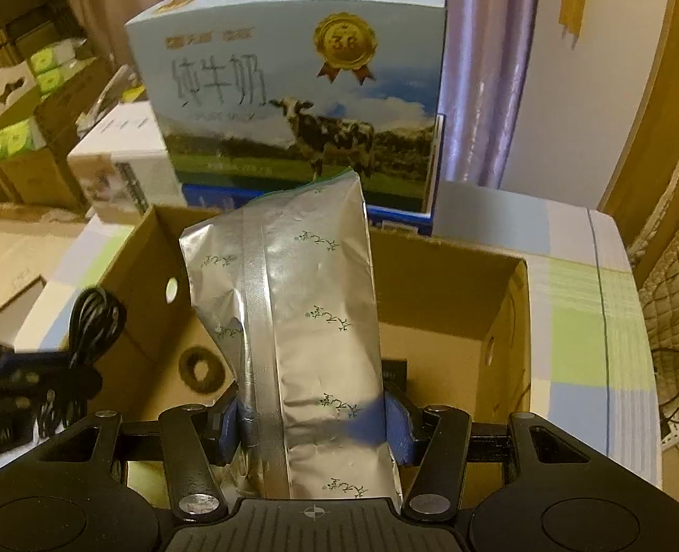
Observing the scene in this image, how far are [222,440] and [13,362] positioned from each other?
144 mm

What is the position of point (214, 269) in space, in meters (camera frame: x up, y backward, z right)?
(0.002, -0.131, -0.043)

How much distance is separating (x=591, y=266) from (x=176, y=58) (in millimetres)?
527

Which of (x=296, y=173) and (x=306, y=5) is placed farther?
(x=296, y=173)

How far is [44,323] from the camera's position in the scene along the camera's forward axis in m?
0.412

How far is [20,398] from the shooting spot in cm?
11.5

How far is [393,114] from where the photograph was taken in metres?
0.297

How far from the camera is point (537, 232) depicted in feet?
1.583

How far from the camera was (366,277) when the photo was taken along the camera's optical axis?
0.438 ft

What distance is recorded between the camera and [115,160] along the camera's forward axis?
0.414m

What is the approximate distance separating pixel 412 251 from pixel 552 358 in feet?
0.684

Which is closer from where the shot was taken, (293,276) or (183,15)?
(293,276)

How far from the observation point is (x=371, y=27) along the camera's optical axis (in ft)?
0.795

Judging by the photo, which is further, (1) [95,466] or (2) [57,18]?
(2) [57,18]

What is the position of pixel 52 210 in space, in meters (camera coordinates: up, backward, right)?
(0.220, -0.998, -0.899)

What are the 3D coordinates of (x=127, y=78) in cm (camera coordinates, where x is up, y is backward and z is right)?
(60.3, -95.1, -62.1)

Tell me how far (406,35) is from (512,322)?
0.221 meters

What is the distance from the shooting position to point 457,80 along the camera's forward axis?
1.170 meters

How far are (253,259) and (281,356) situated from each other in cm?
3.3

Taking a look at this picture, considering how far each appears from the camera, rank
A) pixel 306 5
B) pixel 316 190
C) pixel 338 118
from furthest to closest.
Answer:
pixel 338 118
pixel 306 5
pixel 316 190

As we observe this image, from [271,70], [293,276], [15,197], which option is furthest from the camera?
[15,197]

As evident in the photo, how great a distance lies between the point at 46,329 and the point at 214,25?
0.418 m

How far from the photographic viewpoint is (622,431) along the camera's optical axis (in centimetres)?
30.9
